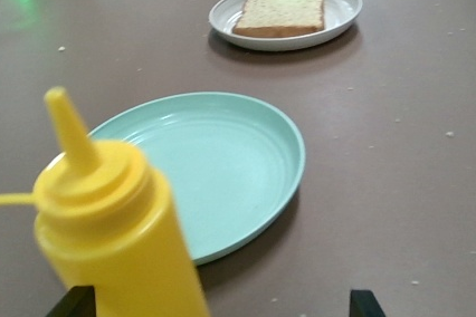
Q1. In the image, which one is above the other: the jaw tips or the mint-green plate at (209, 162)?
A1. the mint-green plate at (209, 162)

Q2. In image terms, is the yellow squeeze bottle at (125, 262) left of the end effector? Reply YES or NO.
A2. YES

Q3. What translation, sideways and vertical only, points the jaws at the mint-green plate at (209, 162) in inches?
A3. left 1.0 inches / up 0.7 inches

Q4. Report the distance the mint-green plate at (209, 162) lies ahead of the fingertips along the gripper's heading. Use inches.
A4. 8.0 inches

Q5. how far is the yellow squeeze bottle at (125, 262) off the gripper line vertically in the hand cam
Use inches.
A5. up 1.0 inches

